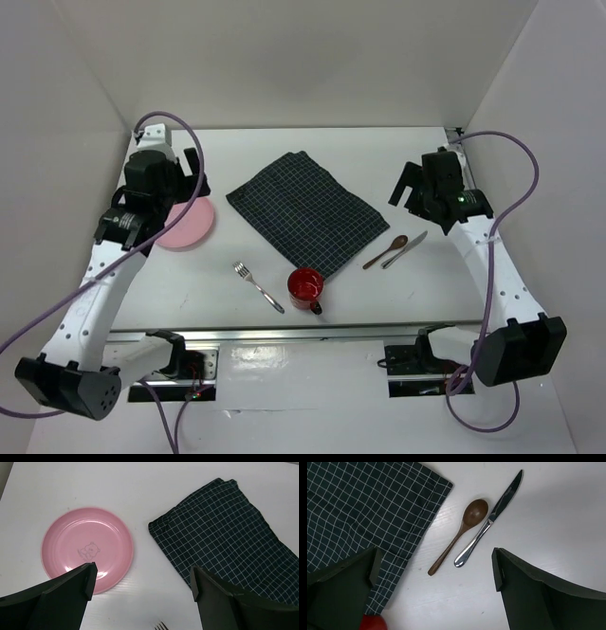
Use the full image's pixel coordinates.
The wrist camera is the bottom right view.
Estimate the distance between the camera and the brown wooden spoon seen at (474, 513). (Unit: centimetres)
~32.1 centimeters.

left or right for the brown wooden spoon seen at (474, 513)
Right.

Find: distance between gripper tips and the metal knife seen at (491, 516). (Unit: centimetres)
~20.3 centimeters.

